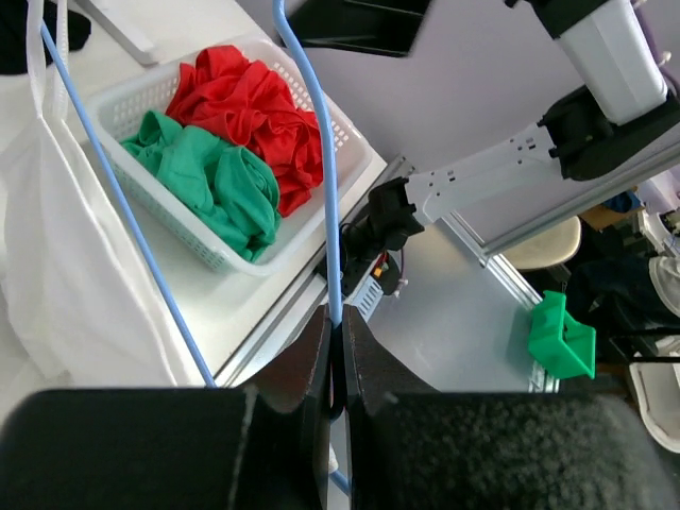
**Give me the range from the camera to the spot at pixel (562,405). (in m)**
Approximately 0.033 m

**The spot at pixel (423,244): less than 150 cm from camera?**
Yes

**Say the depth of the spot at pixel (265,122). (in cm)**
Approximately 53.5 cm

